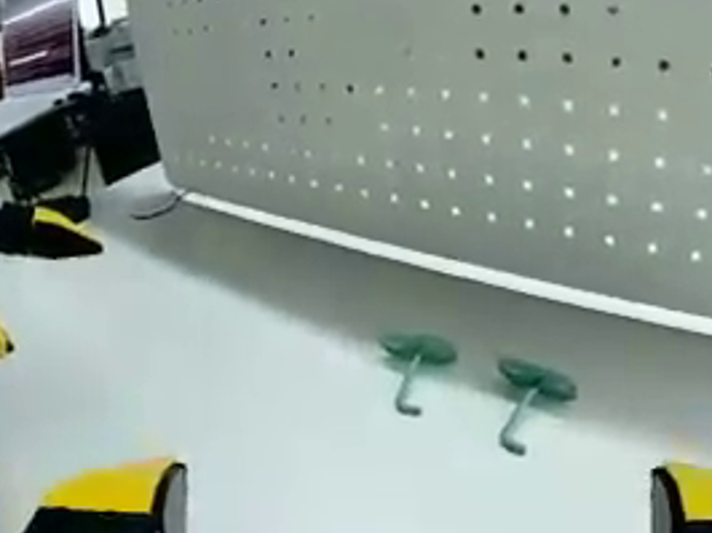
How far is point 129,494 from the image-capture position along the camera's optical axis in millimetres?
89

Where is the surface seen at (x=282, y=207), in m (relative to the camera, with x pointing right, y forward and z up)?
(-0.064, 0.485, 0.050)

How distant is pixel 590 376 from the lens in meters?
0.282

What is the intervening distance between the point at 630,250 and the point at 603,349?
59mm

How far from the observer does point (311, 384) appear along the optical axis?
0.319 m

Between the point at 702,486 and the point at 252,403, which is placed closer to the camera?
the point at 702,486

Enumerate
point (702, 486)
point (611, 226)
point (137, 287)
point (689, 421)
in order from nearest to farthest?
point (702, 486), point (689, 421), point (611, 226), point (137, 287)

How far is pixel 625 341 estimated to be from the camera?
0.298 meters

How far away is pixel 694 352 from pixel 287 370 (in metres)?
0.236

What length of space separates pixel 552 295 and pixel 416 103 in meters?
0.150

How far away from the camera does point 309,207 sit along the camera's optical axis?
0.462m

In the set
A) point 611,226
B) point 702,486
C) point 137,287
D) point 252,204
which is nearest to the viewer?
point 702,486

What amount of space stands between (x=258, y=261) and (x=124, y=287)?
119mm

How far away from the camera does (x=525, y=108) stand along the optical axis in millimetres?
294

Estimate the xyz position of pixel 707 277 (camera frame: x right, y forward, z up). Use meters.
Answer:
(0.193, 0.270, -0.010)

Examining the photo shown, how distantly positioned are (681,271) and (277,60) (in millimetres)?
315

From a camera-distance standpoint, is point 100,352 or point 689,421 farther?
point 100,352

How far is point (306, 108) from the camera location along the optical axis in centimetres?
40.6

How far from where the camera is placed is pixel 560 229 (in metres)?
0.320

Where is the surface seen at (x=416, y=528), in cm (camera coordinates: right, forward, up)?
(2.4, 22.5, -11.4)

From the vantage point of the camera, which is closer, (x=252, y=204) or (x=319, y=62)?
(x=319, y=62)

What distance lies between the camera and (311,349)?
0.347 meters
